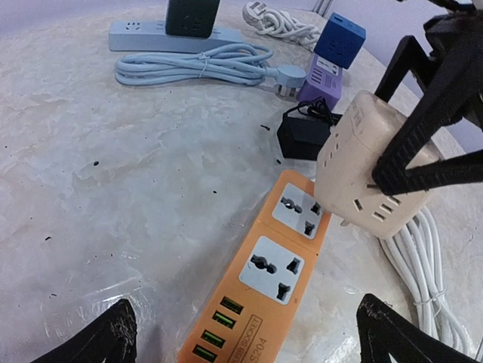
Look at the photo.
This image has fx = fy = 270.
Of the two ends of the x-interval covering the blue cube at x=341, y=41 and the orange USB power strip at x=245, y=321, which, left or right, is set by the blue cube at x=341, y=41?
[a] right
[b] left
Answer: [a]
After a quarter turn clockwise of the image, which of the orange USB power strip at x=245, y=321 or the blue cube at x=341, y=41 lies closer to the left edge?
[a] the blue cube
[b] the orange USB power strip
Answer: [b]
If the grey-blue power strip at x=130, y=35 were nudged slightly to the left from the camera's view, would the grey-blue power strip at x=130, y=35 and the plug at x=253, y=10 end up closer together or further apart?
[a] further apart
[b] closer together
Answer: [a]
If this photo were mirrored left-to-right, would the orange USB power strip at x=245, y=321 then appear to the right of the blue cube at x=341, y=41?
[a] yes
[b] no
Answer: [a]
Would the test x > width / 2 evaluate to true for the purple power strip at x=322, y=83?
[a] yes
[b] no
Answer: [a]
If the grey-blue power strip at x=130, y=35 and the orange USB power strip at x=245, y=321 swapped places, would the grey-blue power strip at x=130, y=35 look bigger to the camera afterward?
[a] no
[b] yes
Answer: [b]
